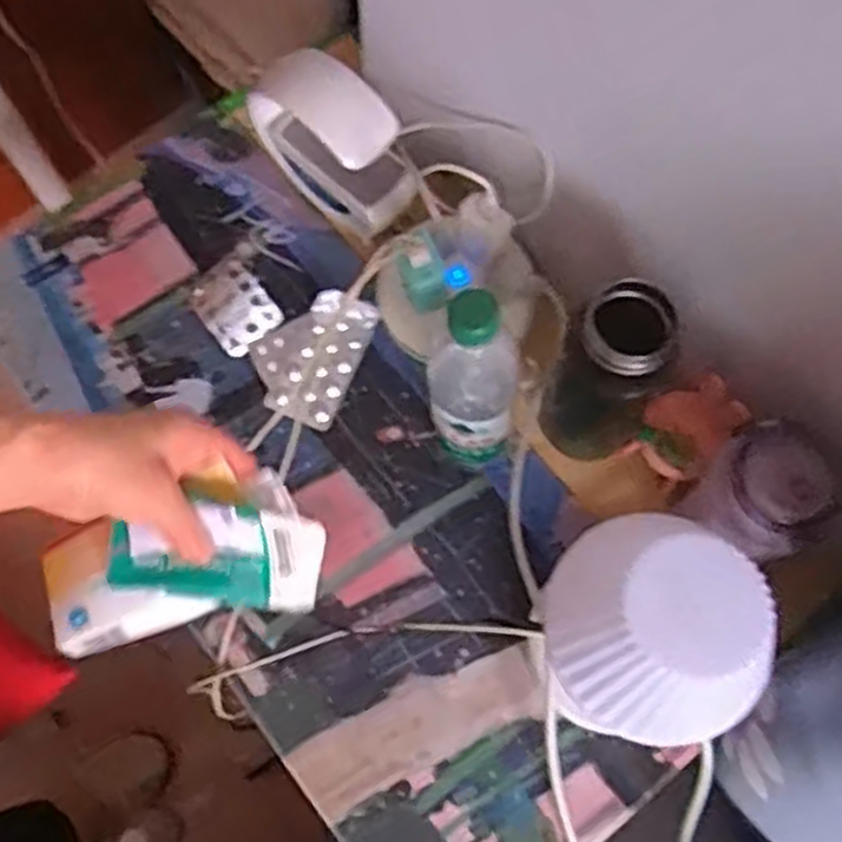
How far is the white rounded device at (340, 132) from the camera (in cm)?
73.6
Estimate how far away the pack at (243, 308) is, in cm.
76.7
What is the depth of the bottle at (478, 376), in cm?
63.1
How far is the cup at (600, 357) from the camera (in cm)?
65.3
